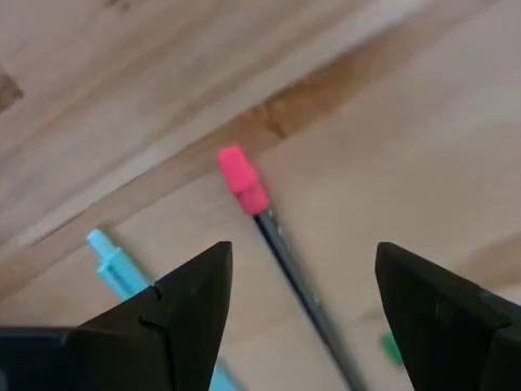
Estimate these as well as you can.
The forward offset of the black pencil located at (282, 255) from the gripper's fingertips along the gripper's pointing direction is 3.3 centimetres.
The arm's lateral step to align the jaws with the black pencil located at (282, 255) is 0.9 centimetres left.
